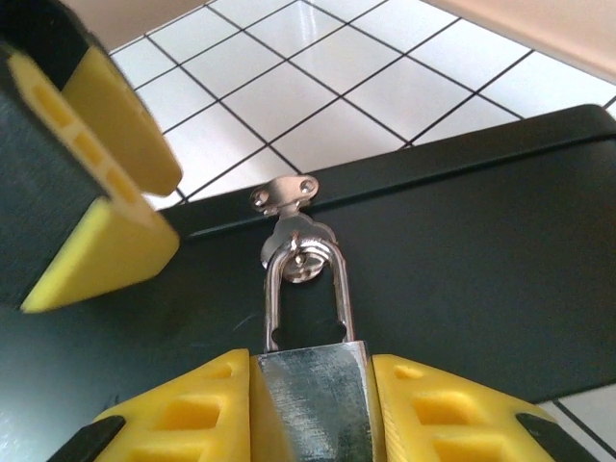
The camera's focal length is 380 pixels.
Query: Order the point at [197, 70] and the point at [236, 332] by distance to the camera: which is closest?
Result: the point at [236, 332]
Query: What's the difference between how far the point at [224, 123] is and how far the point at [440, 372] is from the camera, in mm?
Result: around 339 millimetres
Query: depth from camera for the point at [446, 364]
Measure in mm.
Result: around 96 millimetres
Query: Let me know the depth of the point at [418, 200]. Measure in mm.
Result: around 124 millimetres
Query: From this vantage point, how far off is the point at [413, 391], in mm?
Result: around 71 millimetres
